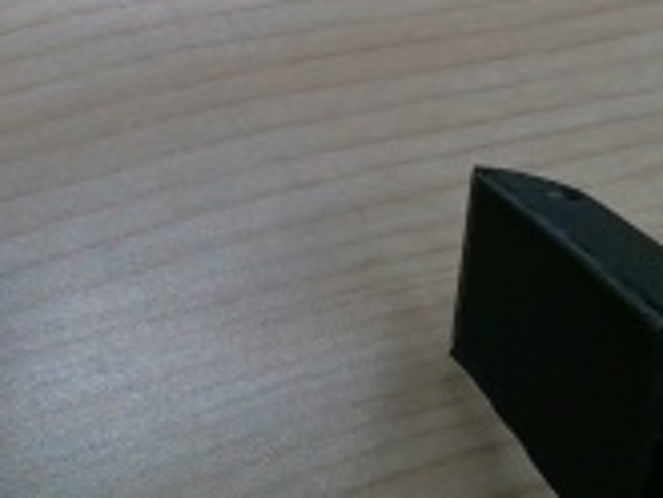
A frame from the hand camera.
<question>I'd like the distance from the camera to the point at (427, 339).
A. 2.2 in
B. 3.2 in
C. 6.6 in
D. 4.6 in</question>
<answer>D. 4.6 in</answer>
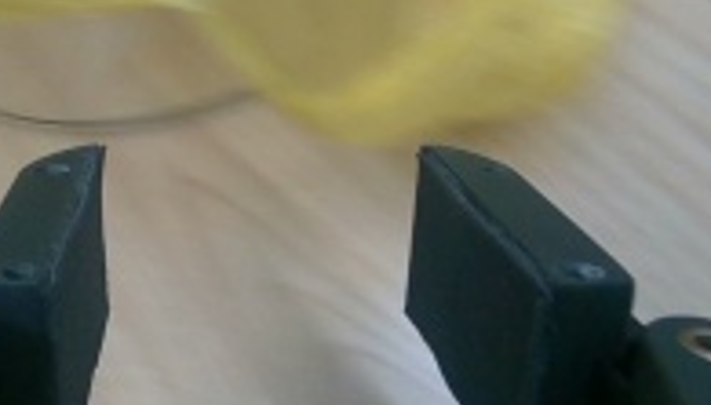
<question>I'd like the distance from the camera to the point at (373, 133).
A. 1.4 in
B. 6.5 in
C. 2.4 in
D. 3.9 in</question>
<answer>B. 6.5 in</answer>
